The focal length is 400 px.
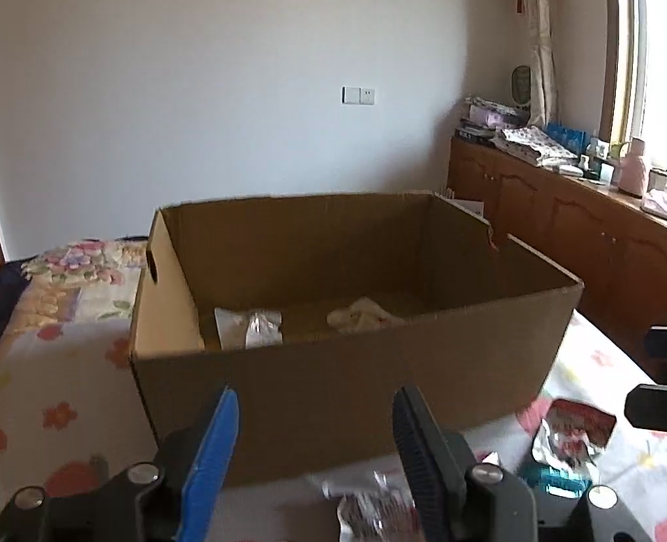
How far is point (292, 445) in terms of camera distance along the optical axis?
0.226 metres

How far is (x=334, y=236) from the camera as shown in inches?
16.93

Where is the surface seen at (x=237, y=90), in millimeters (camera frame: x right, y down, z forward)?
(-447, -861, 1738)

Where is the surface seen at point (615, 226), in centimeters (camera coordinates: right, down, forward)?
(103.8, -17.8, 121.4)

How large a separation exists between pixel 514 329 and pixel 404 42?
2033mm

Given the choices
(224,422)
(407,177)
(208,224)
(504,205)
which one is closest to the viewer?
(224,422)

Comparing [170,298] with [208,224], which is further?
[208,224]

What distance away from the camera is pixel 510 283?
1.112 ft

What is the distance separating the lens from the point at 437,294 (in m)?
0.449

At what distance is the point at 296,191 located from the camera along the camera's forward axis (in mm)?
2057

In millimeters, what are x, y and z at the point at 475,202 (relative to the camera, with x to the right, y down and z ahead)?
(754, -369, 2037)

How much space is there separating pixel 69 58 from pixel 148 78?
42.5 cm

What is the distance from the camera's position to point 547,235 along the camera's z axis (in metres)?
1.587

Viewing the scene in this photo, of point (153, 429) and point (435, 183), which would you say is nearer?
point (153, 429)

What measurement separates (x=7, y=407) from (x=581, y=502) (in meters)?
0.399

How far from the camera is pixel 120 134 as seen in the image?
5.407 ft

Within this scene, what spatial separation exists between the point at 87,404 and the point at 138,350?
171 mm

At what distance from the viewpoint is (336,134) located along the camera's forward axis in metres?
1.983

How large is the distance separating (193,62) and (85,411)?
1778 mm

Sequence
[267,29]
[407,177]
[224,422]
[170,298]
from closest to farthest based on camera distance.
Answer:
1. [224,422]
2. [170,298]
3. [267,29]
4. [407,177]

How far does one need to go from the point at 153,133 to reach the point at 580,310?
6.731 ft

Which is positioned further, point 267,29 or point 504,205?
point 504,205

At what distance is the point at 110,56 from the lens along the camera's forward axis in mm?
1461
